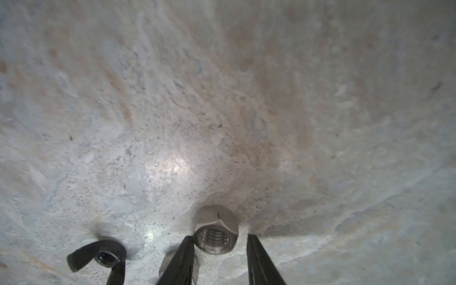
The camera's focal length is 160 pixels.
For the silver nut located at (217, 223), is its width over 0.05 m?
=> No.
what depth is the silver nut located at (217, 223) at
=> 0.085 m.
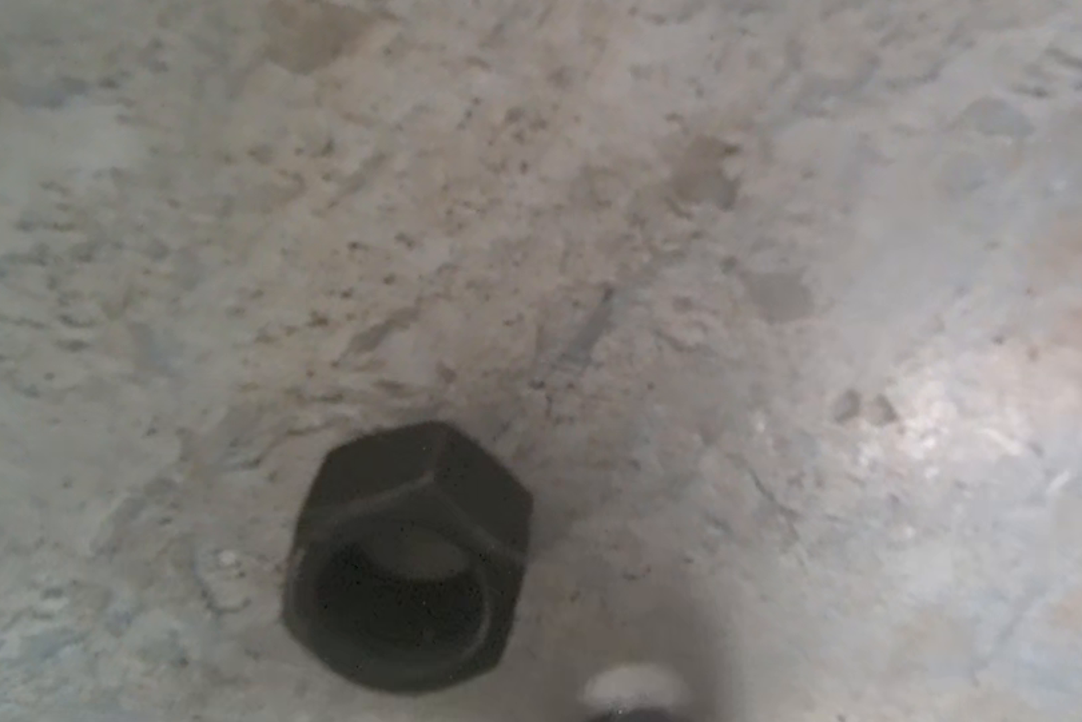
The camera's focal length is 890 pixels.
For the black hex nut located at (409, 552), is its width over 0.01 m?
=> Yes.
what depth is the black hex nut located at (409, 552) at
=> 0.083 m.
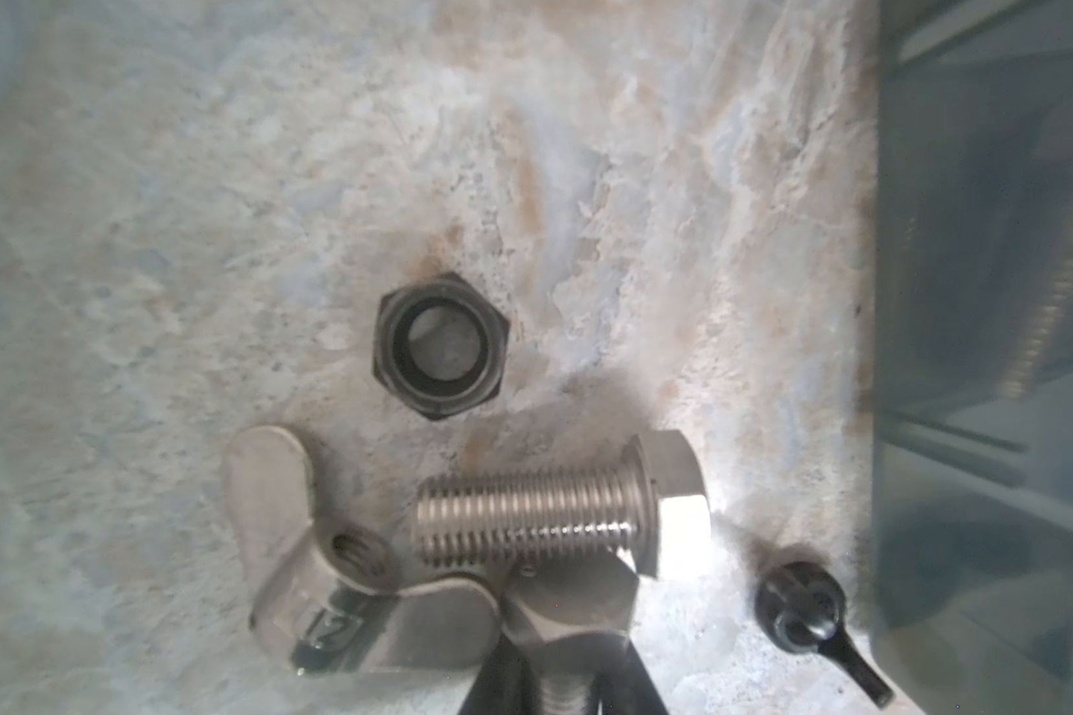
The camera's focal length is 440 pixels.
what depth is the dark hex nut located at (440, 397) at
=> 0.072 m.
